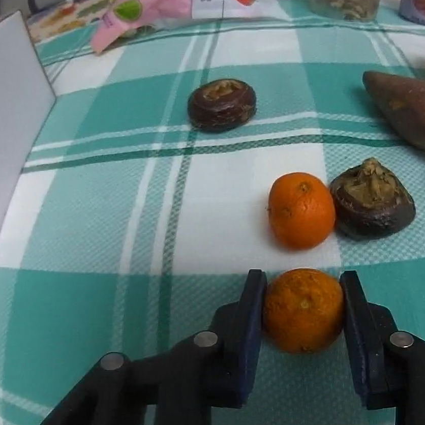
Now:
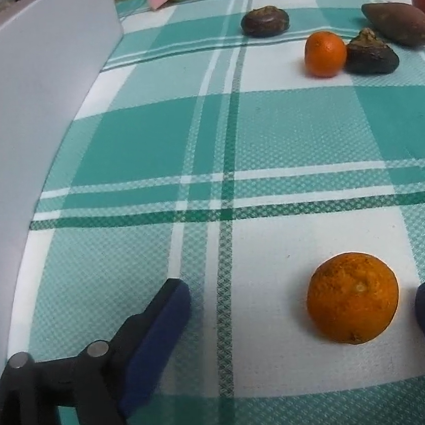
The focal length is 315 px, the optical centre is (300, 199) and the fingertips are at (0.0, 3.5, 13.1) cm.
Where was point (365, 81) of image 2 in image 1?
[359, 250]
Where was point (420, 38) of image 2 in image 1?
out of view
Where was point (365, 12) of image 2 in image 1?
[368, 86]
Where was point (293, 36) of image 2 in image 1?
[260, 133]
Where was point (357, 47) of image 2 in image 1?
[354, 205]
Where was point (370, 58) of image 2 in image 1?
[373, 225]
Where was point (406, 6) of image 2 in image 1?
out of view
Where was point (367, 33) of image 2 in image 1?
[372, 174]
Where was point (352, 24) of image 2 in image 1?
[347, 100]
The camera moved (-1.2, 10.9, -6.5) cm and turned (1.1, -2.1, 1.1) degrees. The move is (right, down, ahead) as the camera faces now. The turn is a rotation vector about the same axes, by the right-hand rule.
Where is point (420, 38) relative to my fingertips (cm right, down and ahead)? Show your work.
Same point in image 1: out of view, so can't triangulate
Depth by eye ≈ 22.7 cm
Right of the camera ≈ 10.1 cm
Down from the camera ≈ -13.6 cm
From the fingertips = (right, down, depth) − fingertips = (10.1, -13.6, 22.7) − (0.0, 3.5, 13.1) = (10.1, -17.1, 9.6) cm
Would closing now pinch that exact spot? no
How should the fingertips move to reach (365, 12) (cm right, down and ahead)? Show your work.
Same point in image 1: (368, 86)
Lens distortion: too large to triangulate
Depth by eye ≈ 25.9 cm
Right of the camera ≈ 6.2 cm
Down from the camera ≈ -17.9 cm
From the fingertips = (right, down, depth) − fingertips = (6.2, -17.9, 25.9) − (0.0, 3.5, 13.1) = (6.2, -21.4, 12.8) cm
Would closing now pinch that exact spot? no
